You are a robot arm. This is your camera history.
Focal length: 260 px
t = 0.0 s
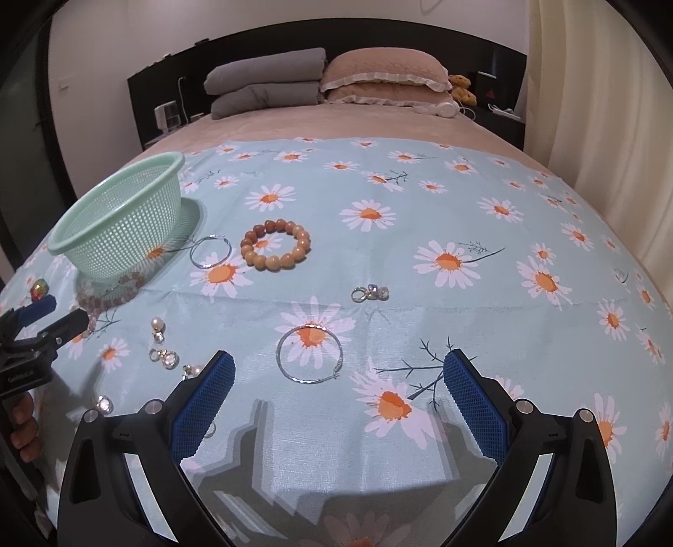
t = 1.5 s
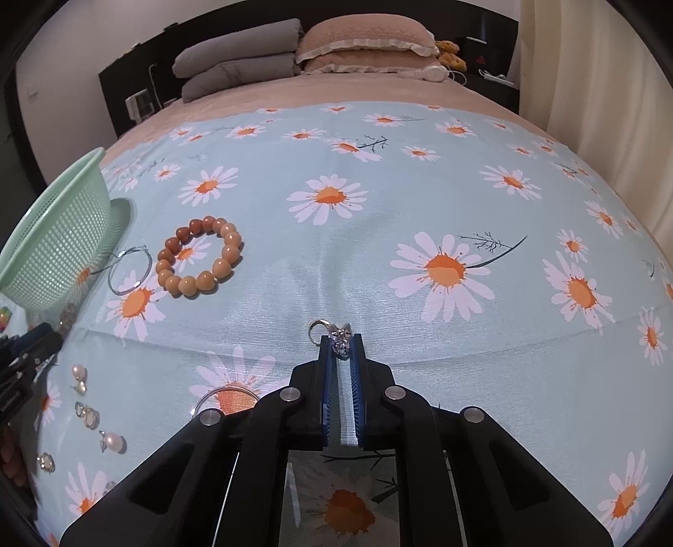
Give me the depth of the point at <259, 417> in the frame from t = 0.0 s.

The distance between the camera and the point at <259, 417> in the frame from t = 0.0 s comes out to 13.2 centimetres.

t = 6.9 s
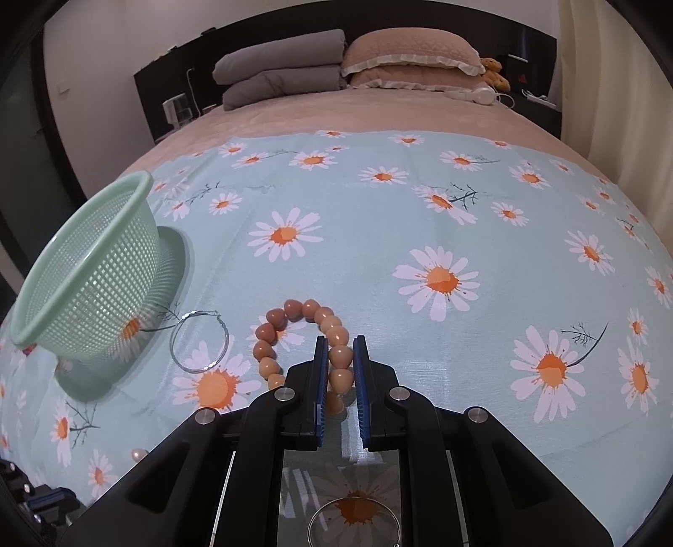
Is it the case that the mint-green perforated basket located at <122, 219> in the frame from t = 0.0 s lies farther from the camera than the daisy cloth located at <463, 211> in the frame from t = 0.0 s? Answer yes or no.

No.

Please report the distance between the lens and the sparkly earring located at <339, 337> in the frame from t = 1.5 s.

From the look of it, the sparkly earring located at <339, 337> in the frame from t = 1.5 s is 11.8 centimetres from the camera.

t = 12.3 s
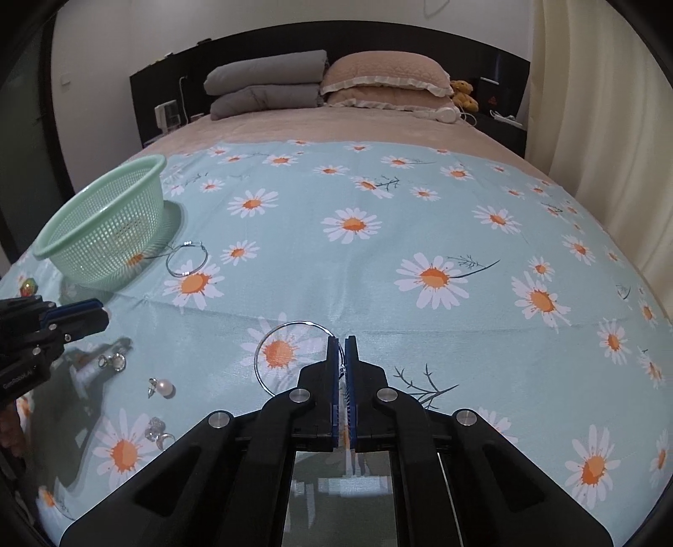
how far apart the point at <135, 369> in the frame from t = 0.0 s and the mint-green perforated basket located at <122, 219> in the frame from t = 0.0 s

The distance separating the point at <135, 369> in the frame from t = 0.0 s and the mint-green perforated basket located at <122, 219> in the frame from t = 0.0 s is roughly 13.3 centimetres.

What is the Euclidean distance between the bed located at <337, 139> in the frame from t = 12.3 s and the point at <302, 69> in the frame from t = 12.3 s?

The straight-line distance between the bed located at <337, 139> in the frame from t = 12.3 s and the point at <302, 69> in the frame from t = 12.3 s is 83.7 centimetres.

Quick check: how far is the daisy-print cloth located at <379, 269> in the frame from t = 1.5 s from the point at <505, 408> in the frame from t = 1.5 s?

The vector from the daisy-print cloth located at <379, 269> in the frame from t = 1.5 s to the point at <505, 408> in the frame from t = 1.5 s has a length of 9.9 centimetres.

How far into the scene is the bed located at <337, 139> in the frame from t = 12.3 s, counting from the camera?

From the lens, the bed located at <337, 139> in the frame from t = 12.3 s is about 51.9 centimetres away.

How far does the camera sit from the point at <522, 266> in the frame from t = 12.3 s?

From the lens, the point at <522, 266> in the frame from t = 12.3 s is about 20.8 centimetres away.

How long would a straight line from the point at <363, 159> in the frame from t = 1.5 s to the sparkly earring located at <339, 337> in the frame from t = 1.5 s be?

Straight-line distance, the point at <363, 159> in the frame from t = 1.5 s to the sparkly earring located at <339, 337> in the frame from t = 1.5 s: 18.0 centimetres.

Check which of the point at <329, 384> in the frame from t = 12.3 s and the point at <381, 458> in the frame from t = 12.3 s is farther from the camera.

Checking the point at <329, 384> in the frame from t = 12.3 s against the point at <381, 458> in the frame from t = 12.3 s, the farther from the camera turns out to be the point at <381, 458> in the frame from t = 12.3 s.

